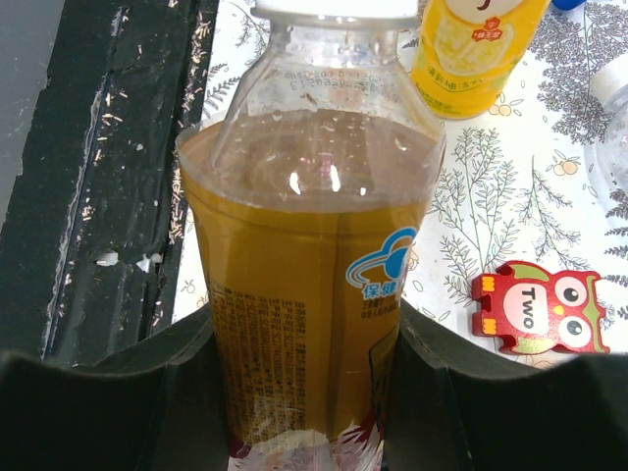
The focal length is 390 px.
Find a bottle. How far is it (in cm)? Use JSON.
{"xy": [310, 191], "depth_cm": 6.6}
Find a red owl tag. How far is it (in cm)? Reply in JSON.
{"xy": [540, 311], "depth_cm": 22.1}
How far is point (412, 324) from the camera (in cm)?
9.9
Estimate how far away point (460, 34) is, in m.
0.214
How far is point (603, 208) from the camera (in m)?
0.255
